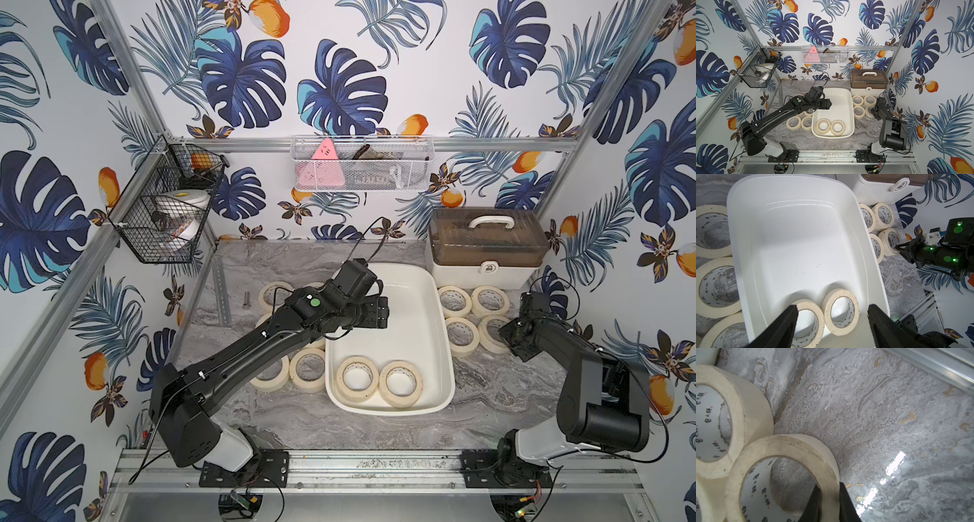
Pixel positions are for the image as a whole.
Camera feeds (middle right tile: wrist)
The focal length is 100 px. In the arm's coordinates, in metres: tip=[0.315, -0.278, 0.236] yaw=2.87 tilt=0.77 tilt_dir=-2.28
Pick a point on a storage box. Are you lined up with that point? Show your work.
Storage box: at (730, 219)
Where the gripper would land if it went straight down: (805, 289)
Error right in the picture ≈ -0.156 m
Error up in the picture ≈ 0.132 m
Picture right, in the arm's axes = (cos(yaw), sin(yaw)) = (cos(2.87), sin(2.87)) = (-0.963, 0.268)
Picture up, in the arm's axes = (-sin(yaw), cos(yaw)) = (-0.268, -0.963)
Move = error right * picture right + error up * picture up = -0.156 * (-0.963, 0.268) + 0.132 * (-0.268, -0.963) = (0.115, -0.169) m
Goal = tip + move = (0.315, -0.278) + (0.115, -0.169) = (0.430, -0.447) m
Length of the move = sqrt(0.115^2 + (-0.169)^2) = 0.204 m
Lined up (within 0.02 m)? 0.204 >= 0.02, so no
